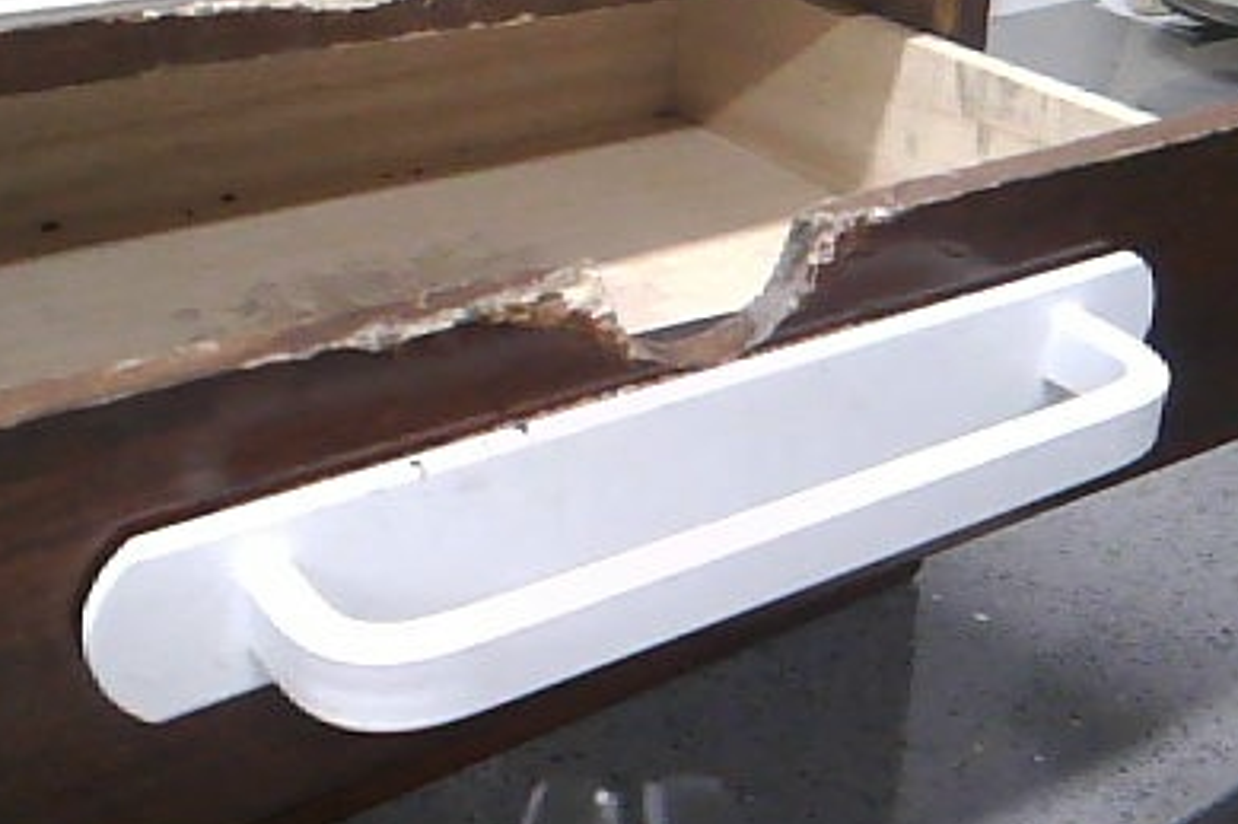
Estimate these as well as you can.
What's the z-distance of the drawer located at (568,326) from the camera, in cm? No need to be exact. approx. 23cm
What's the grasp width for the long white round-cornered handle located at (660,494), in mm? approx. 39mm
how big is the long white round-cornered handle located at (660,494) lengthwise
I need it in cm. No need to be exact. approx. 18cm
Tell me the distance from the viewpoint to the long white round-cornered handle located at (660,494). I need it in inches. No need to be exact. approx. 10in
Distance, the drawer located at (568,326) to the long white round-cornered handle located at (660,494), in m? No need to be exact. approx. 0.03m
